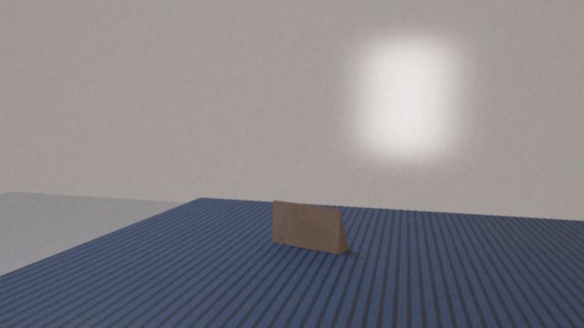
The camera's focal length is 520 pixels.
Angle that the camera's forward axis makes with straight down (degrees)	85°
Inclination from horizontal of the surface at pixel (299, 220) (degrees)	90°
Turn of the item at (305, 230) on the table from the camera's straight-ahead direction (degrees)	57°
